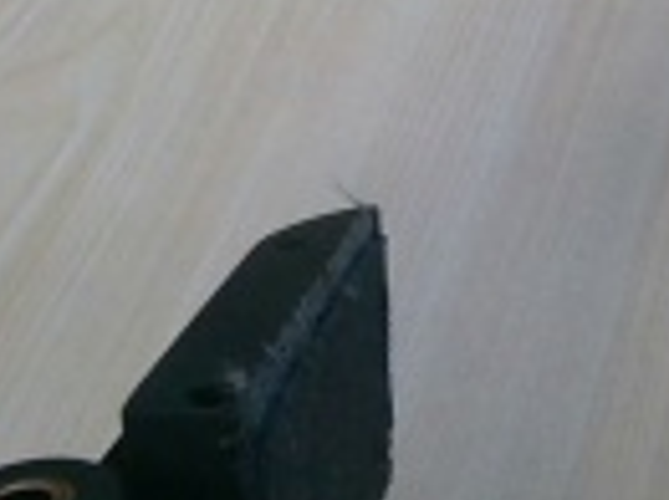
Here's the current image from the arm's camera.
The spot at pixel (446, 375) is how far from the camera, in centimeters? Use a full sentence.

Relative to the camera, the spot at pixel (446, 375) sits at a depth of 19.8 cm.

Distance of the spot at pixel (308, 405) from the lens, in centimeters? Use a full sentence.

Along the camera's viewing axis, the spot at pixel (308, 405) is 8.3 cm out.

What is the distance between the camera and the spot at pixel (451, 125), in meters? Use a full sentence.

The spot at pixel (451, 125) sits 0.228 m from the camera.

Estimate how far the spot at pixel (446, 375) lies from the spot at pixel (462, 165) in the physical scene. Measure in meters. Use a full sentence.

The distance of the spot at pixel (462, 165) from the spot at pixel (446, 375) is about 0.046 m.

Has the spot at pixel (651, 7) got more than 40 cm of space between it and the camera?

No

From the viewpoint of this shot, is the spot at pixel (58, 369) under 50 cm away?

Yes

